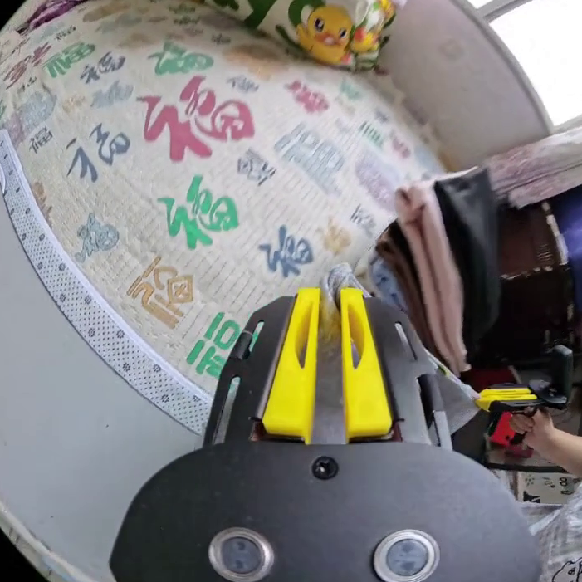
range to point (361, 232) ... 0.45 metres
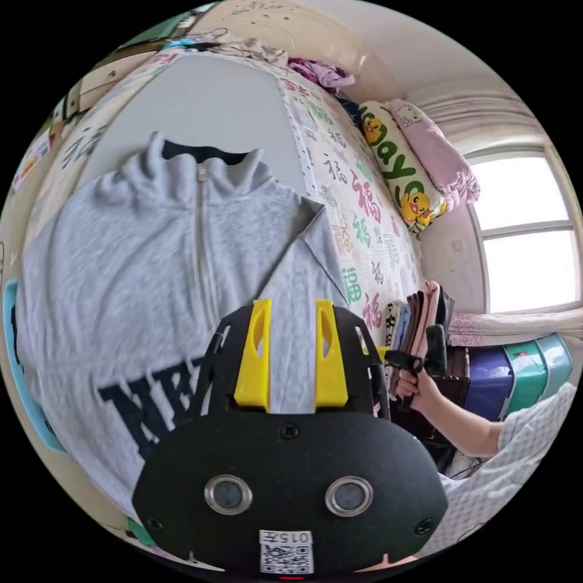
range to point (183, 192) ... 0.18 metres
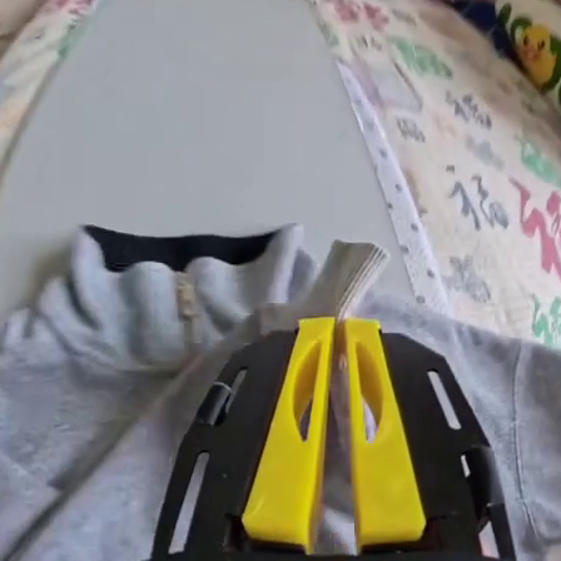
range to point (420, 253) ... 0.38 metres
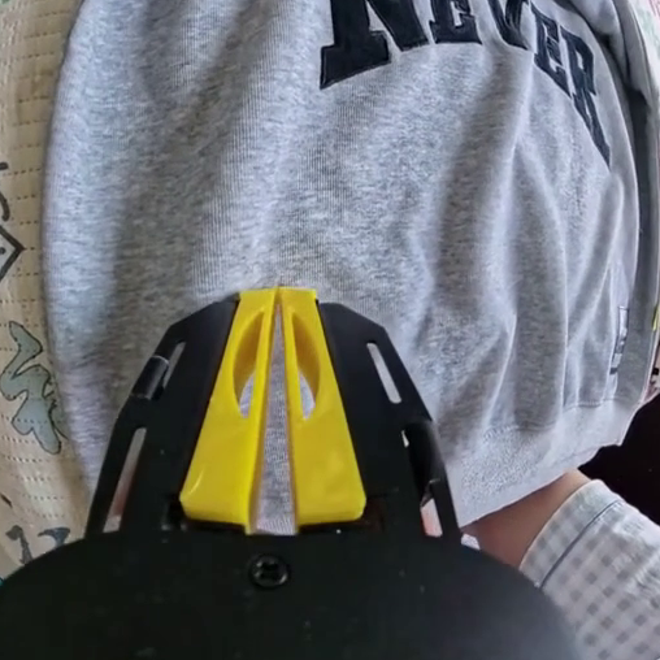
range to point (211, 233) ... 0.15 metres
